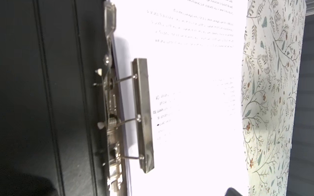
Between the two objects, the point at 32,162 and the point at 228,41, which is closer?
the point at 32,162

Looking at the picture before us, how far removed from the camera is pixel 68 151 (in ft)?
0.309

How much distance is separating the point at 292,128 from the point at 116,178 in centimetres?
66.8

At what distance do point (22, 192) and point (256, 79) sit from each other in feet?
1.167

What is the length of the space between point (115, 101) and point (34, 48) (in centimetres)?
5.4

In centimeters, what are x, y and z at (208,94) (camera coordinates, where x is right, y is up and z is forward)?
(5.8, 0.3, 19.8)

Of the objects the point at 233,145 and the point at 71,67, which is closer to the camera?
the point at 71,67

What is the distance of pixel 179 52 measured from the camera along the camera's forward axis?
0.160 m

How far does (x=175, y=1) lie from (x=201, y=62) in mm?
64

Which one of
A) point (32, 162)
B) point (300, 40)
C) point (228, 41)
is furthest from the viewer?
point (300, 40)

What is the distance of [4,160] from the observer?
7.3 cm

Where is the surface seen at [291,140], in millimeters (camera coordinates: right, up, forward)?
(480, -147, 648)

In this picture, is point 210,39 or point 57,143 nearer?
point 57,143

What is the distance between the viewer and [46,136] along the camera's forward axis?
0.281 feet

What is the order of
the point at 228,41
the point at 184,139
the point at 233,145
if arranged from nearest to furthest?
the point at 184,139 → the point at 228,41 → the point at 233,145

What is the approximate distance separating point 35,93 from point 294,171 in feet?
2.669

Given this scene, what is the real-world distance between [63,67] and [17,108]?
3.0 cm

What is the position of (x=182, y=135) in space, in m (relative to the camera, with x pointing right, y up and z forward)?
(0.025, -0.035, 0.168)

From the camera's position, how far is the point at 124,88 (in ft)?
0.388

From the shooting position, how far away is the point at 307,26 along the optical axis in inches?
26.28

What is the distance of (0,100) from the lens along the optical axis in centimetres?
7.2

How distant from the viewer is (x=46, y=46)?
0.084m

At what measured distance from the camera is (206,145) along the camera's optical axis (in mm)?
201
